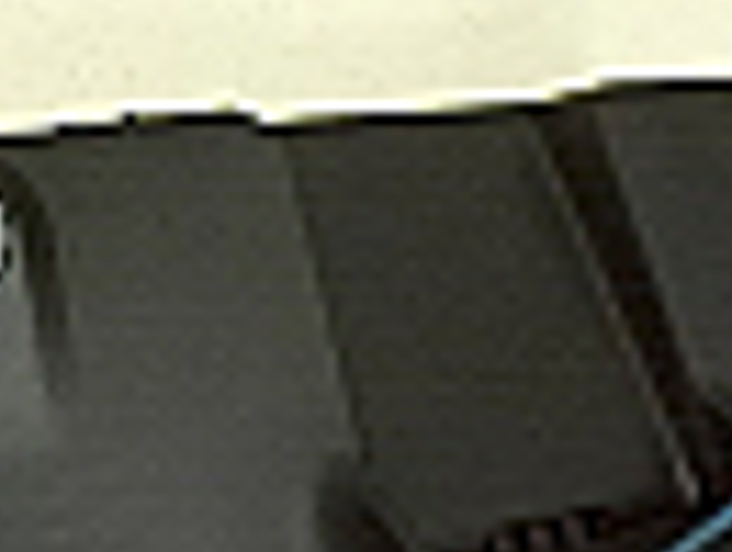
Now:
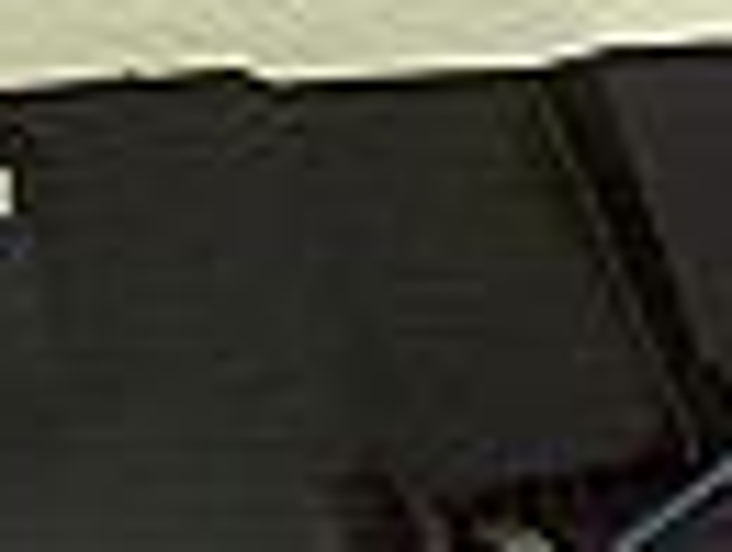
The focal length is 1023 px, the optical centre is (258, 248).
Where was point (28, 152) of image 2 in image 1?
[22, 195]
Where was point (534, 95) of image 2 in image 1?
[525, 129]
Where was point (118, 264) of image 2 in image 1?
[111, 305]
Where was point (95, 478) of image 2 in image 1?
[87, 522]
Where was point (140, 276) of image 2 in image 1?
[133, 316]
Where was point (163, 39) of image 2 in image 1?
[159, 72]
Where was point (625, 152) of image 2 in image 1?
[618, 189]
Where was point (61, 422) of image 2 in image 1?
[53, 465]
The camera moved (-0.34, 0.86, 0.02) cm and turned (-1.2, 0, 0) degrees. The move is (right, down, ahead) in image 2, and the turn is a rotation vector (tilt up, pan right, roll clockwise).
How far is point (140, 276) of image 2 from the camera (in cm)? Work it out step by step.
Match in image 1: (133, 316)
Lens distortion: small
Without the rotation = (133, 316) rotated by (1.2, 0, 0) degrees = (133, 295)
Disparity in y = 295 - 276 = 19 px
Pixels from centre = 295 - 248 = 47 px
Depth = (focal length * move down - pixels from centre * move ahead) / disparity = (1023 * 0.86 - 47 * 0.02) / 19 = (879.78 - 0.94) / 19 = 878.84 / 19 = 46.3 cm
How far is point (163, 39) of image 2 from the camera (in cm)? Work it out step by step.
Match in image 1: (159, 72)
Lens distortion: small
Without the rotation = (159, 72) rotated by (1.2, 0, 0) degrees = (159, 50)
Disparity in y = 50 - 39 = 11 px
Pixels from centre = 50 - 248 = -198 px
Depth = (focal length * move down - pixels from centre * move ahead) / disparity = (1023 * 0.86 - (-198) * 0.02) / 11 = (879.78 - (-3.96)) / 11 = 883.74 / 11 = 80.3 cm
